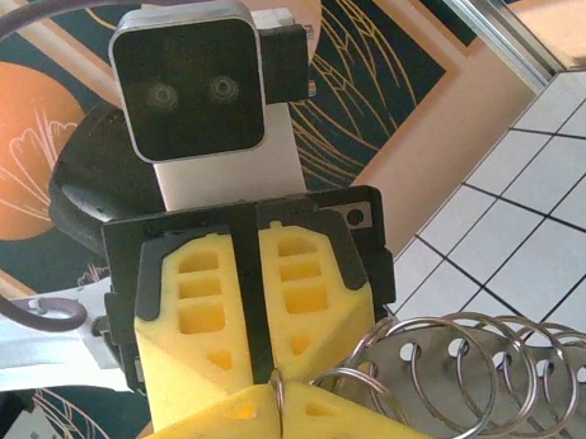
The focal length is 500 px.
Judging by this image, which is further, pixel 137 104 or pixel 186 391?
pixel 137 104

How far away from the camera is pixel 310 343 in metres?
0.108

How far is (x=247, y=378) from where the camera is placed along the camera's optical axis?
10.2cm

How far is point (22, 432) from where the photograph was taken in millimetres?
415

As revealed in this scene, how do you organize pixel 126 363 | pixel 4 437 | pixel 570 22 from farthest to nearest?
pixel 570 22, pixel 4 437, pixel 126 363

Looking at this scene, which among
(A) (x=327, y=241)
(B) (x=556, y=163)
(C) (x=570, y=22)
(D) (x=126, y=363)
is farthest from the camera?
(C) (x=570, y=22)

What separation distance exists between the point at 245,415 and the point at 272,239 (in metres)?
0.071

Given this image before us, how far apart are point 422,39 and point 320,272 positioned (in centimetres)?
69.7

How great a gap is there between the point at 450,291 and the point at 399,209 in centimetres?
23.0

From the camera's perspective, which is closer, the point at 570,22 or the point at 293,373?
the point at 293,373

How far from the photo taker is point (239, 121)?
0.532ft

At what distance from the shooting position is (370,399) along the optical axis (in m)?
0.114

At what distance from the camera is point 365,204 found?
0.183 meters

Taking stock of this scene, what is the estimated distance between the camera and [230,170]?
17.2 cm

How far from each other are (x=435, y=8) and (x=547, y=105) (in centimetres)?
21.0

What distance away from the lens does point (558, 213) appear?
0.533 m

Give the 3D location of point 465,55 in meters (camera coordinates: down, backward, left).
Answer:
(-0.244, -0.756, -0.255)

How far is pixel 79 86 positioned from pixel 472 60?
574 millimetres

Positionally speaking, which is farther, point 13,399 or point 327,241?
point 13,399

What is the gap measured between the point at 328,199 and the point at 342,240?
0.129 ft

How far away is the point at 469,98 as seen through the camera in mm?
772

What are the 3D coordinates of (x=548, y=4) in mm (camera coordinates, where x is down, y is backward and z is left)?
(-271, -645, -321)

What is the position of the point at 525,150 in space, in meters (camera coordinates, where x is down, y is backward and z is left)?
(-0.089, -0.657, -0.298)
